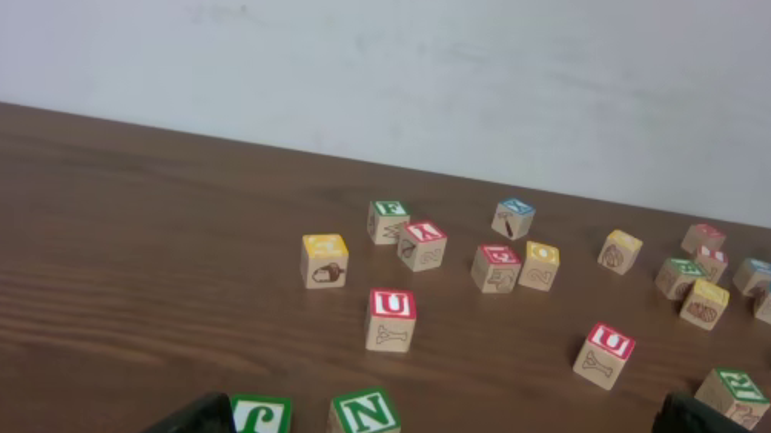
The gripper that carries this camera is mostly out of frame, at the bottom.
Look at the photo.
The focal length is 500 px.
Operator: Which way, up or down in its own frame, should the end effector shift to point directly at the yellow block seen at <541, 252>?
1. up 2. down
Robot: 2.
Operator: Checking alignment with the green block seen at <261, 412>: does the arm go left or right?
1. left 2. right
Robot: 1.
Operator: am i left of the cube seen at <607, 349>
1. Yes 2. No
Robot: 1.
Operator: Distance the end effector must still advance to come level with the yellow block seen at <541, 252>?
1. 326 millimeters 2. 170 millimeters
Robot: 1.
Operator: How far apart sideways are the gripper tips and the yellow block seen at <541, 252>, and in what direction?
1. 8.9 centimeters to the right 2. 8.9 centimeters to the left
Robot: 1.
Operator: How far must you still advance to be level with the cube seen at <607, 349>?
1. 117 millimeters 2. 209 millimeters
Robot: 2.
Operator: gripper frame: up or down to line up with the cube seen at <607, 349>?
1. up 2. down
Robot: 2.
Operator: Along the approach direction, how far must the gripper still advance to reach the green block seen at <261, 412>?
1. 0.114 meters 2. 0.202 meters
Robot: 1.
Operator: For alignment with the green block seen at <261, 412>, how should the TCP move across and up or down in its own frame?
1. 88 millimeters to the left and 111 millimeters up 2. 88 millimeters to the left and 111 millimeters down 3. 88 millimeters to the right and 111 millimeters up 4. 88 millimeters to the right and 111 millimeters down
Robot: 2.
